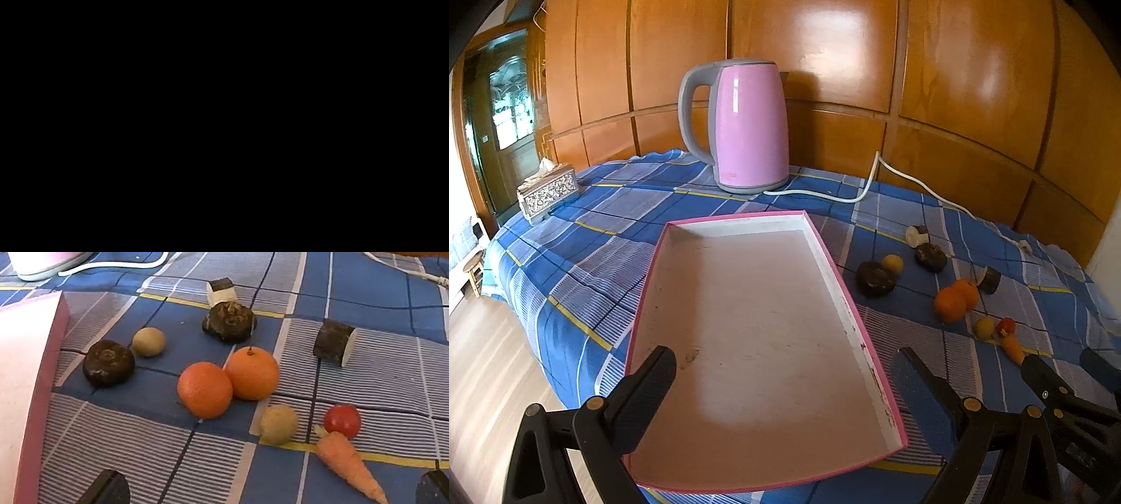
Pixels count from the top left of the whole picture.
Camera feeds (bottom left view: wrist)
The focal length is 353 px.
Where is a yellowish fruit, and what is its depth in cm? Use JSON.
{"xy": [278, 423], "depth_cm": 22.6}
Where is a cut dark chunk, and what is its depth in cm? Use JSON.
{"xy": [335, 342], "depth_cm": 28.2}
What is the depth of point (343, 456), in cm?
20.9
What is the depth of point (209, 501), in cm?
19.7
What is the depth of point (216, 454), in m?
0.225
